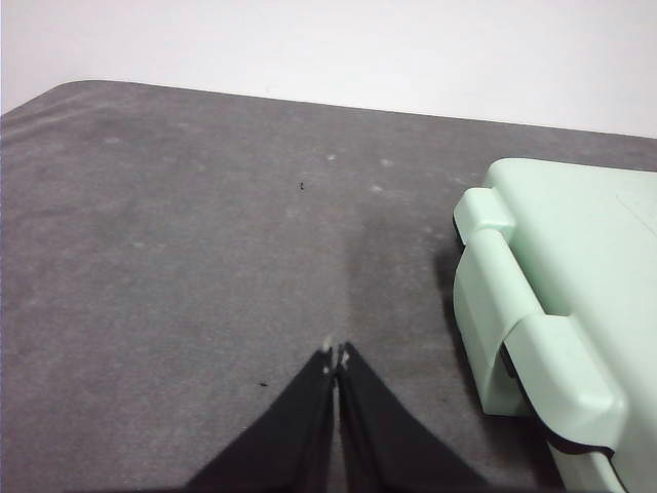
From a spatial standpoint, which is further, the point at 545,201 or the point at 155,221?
the point at 155,221

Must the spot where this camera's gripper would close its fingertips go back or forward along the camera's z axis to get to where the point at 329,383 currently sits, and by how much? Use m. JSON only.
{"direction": "back", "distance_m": 0.024}

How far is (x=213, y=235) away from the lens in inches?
14.45

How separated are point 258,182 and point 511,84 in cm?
43.3

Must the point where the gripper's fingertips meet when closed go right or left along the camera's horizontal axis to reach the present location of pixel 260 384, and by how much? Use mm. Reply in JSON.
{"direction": "left", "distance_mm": 42}

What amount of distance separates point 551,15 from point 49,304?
67.0 centimetres

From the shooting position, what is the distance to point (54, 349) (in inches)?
10.20

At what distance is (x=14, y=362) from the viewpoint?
24.9 cm

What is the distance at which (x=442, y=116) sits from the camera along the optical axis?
687 mm

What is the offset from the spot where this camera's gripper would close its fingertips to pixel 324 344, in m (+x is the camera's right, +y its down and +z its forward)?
(-0.008, 0.030, 0.160)

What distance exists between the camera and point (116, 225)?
1.195 ft

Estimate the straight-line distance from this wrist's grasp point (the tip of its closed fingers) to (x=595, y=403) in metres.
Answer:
0.103

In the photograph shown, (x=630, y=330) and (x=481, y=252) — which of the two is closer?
(x=630, y=330)

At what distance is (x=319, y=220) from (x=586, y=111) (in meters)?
0.518

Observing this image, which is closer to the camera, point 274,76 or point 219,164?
point 219,164

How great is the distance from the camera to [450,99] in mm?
688

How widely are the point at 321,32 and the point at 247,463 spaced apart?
0.653 m

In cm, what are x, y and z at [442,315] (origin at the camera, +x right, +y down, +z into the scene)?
(7.2, 4.7, 31.6)

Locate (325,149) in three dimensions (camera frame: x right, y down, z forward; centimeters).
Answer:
(-1.2, -11.3, 53.9)

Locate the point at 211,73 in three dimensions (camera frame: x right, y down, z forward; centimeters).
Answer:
(-17.7, -24.7, 66.6)

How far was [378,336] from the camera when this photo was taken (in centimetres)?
29.4

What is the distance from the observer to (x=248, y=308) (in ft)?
0.992

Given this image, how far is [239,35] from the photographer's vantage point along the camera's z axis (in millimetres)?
639

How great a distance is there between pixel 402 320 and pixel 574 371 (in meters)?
0.138

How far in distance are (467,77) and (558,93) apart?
0.139m

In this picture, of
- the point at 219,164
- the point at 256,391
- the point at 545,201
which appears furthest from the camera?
the point at 219,164

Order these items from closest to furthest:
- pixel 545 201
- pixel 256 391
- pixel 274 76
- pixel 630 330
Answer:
1. pixel 630 330
2. pixel 256 391
3. pixel 545 201
4. pixel 274 76
